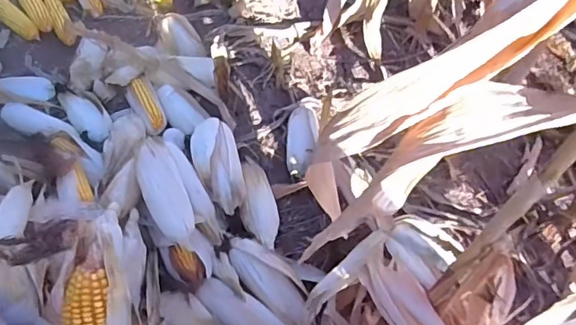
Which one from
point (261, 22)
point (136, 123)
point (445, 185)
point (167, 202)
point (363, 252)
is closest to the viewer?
point (167, 202)

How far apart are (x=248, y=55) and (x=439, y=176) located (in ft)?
1.800

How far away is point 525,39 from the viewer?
30.2 centimetres

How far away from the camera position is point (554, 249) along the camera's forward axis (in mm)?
1121

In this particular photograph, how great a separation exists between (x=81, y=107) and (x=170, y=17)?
39.3cm

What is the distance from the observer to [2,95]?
103.3 cm

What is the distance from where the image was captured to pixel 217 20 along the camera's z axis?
1.381 meters

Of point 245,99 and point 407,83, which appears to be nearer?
point 407,83

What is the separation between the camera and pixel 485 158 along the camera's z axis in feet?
3.996

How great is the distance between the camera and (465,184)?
1.177 metres

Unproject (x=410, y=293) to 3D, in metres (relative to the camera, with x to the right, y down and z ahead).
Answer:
(0.185, 0.201, 0.804)

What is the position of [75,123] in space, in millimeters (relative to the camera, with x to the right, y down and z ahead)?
(-458, -83, 1039)

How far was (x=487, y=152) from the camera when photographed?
122.4 centimetres

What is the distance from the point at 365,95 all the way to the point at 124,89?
870 mm

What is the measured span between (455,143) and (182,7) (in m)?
1.245

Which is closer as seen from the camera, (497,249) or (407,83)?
(407,83)

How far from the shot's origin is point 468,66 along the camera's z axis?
31.6 centimetres

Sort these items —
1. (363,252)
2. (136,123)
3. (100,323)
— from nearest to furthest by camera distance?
(100,323) < (363,252) < (136,123)

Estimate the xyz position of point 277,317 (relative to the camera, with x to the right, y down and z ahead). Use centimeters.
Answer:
(-1.9, 25.6, 84.1)

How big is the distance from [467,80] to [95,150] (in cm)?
81.4

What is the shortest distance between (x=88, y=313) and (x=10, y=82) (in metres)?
0.862

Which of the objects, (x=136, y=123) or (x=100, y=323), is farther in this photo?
(x=136, y=123)

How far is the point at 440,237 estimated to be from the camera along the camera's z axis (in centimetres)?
92.4
